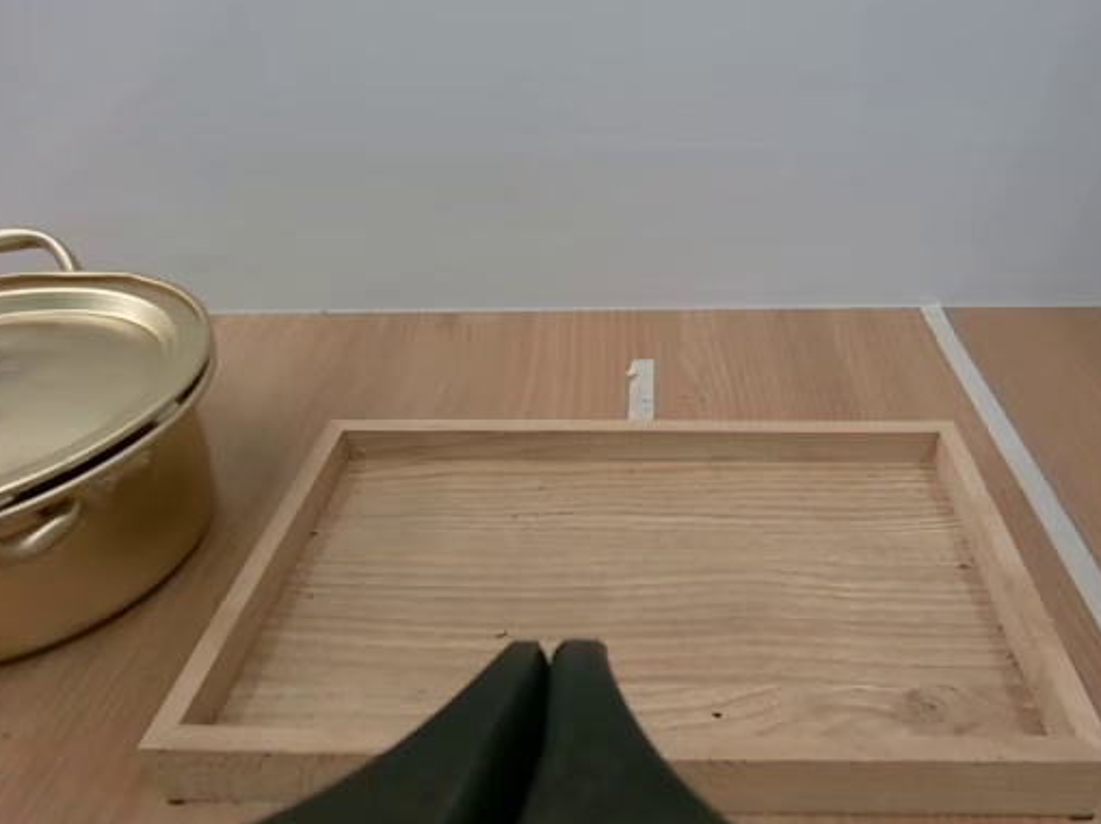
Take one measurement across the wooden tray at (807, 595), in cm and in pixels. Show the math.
Physical size ~ 26.1 cm
Edge pixels: (220, 613), (1051, 619)
Apparent size = sqrt((1051 - 220)**2 + (619 - 613)**2) = 831 px
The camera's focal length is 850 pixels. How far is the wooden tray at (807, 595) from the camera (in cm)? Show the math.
Distance = focal length * physical size / apparent size = 850 * 26.1 / 831 = 26.7 cm
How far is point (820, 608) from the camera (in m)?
0.285
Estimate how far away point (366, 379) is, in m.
0.428
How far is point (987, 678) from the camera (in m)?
0.260
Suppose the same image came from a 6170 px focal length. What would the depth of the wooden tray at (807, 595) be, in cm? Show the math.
Distance = focal length * physical size / apparent size = 6170 * 26.1 / 831 = 193.8 cm
